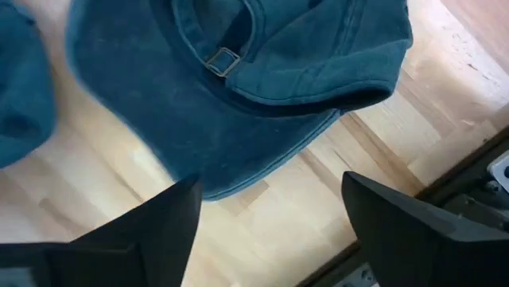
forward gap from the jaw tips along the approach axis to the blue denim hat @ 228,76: 8.9 cm
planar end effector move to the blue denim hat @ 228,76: left: 2.8 cm, up: 3.6 cm
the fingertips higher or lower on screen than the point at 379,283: higher
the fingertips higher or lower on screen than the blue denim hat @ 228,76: lower
